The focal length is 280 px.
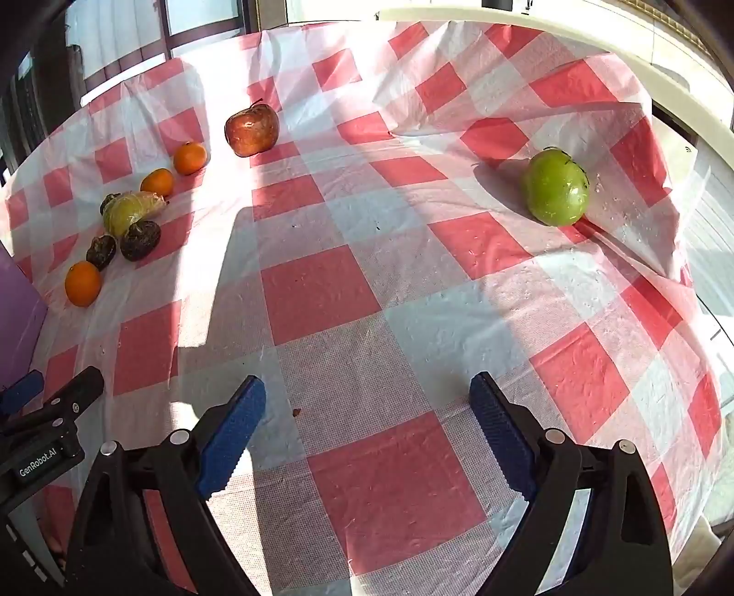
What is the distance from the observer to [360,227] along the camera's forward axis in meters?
0.19

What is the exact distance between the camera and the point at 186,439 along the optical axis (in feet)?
0.21

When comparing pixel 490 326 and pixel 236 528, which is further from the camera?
pixel 490 326

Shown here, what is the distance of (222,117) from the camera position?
269 mm

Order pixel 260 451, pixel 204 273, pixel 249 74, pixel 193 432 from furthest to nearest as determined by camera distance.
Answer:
pixel 249 74 → pixel 204 273 → pixel 260 451 → pixel 193 432

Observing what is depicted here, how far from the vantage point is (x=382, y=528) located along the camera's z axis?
3.28 inches

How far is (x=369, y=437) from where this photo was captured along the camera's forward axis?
107mm

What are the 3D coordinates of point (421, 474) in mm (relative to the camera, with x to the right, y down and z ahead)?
(21, 67, 97)

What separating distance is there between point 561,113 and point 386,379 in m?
0.24

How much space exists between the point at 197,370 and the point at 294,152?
0.25 m

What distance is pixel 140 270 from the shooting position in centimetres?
17.1

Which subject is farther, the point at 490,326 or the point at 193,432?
the point at 490,326

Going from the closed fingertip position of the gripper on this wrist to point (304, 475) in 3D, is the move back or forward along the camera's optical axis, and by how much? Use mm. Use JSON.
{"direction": "back", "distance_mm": 33}

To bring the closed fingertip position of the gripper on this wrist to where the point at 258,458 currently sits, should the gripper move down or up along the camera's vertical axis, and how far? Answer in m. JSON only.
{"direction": "down", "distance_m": 0.028}

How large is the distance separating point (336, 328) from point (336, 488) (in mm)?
75

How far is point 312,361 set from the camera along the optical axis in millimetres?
128

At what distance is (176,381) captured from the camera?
0.12 m

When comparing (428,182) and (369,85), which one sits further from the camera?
(369,85)

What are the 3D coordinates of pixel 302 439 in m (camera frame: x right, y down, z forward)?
(-0.027, 0.055, 0.106)

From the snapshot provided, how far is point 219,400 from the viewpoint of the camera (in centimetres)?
11.5

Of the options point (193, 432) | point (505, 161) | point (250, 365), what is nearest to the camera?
point (193, 432)

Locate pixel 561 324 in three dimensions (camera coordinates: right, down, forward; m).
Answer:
(0.112, 0.011, 0.136)

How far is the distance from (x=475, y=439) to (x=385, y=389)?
46mm

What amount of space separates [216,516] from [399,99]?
15.71 inches

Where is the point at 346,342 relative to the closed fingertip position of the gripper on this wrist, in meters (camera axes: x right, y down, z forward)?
(-0.011, -0.019, 0.004)

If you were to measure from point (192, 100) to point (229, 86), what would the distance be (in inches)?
2.01

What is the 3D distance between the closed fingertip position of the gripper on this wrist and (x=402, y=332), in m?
0.03
